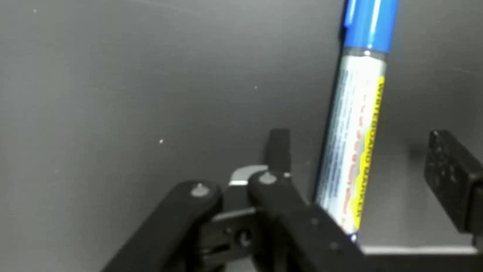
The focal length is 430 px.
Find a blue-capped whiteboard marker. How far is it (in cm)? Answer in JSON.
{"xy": [355, 115], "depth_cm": 16.9}
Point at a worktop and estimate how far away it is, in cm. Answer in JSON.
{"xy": [81, 97], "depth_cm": 17.0}
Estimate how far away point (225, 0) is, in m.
0.175
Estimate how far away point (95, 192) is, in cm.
17.2
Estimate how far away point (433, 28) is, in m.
0.184
